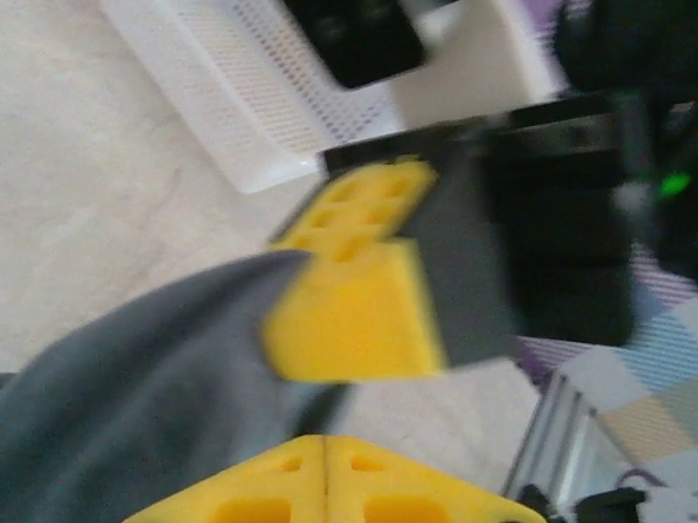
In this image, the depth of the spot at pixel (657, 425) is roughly 0.72 metres.
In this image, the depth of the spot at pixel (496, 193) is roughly 0.16 metres.
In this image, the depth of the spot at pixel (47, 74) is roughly 0.49 metres.
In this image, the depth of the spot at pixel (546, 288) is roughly 0.16 metres.
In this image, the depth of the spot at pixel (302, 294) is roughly 0.12 metres.
